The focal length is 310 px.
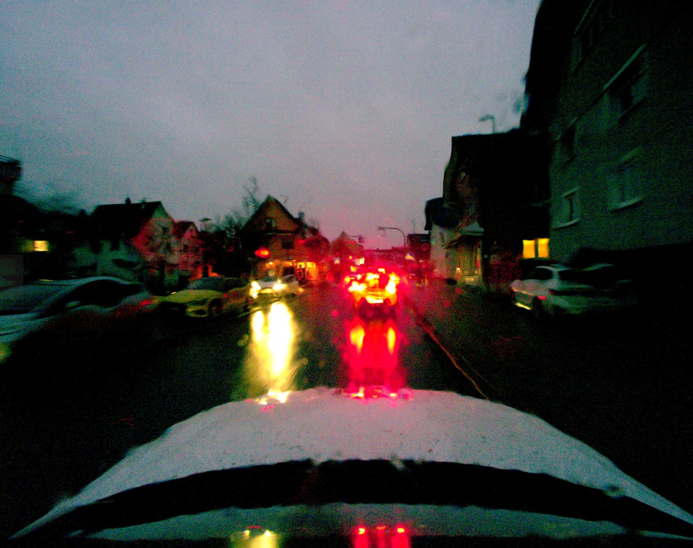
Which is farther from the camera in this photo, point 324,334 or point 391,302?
point 391,302

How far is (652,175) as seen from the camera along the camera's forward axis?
667 cm

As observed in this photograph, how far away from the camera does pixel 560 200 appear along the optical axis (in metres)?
11.7

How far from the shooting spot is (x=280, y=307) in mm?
18502

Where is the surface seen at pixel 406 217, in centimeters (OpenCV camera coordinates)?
(520, -482, 2708)

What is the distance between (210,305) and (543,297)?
9.70 m

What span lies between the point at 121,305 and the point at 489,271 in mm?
17330

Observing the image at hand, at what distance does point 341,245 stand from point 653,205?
3396 cm

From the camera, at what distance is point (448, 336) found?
6.84 metres

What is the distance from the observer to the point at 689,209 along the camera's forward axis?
18.8 feet

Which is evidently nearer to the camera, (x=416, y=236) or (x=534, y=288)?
(x=534, y=288)

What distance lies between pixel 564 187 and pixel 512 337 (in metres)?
8.11

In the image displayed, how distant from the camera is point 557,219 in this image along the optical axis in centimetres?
1209

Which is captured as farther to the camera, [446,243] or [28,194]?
[446,243]

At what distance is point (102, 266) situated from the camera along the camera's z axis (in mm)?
37239

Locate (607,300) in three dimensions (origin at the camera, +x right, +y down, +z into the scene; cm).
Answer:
(559, 57, 656)

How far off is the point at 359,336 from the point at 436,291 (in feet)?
30.8

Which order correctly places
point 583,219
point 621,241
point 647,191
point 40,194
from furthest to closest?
point 40,194 > point 583,219 > point 621,241 > point 647,191

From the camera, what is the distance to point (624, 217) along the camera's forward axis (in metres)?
7.85

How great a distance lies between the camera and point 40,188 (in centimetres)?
1057

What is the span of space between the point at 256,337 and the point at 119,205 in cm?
4412

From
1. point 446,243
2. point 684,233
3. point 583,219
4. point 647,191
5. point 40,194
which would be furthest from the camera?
point 446,243

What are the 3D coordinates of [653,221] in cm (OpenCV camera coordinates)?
(679, -115, 672)
